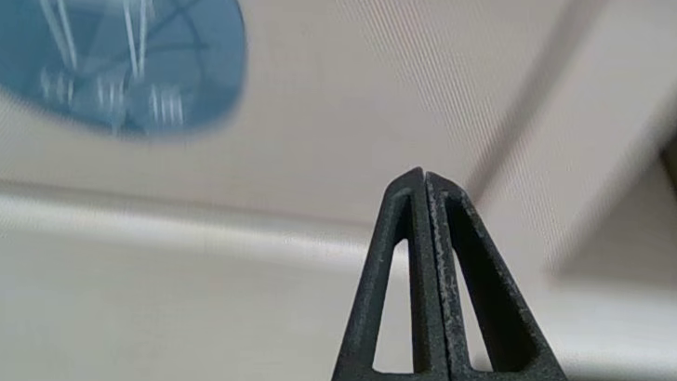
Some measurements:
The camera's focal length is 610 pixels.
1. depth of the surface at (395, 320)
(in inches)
Maybe 13 in.
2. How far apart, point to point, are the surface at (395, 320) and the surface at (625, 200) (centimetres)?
That's roughly 28 cm.
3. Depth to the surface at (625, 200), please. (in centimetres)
Maybe 51 cm.
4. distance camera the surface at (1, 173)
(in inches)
Estimated at 11 in.
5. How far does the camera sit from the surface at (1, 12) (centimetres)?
Maybe 21 cm.
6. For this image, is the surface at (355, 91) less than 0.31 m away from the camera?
yes
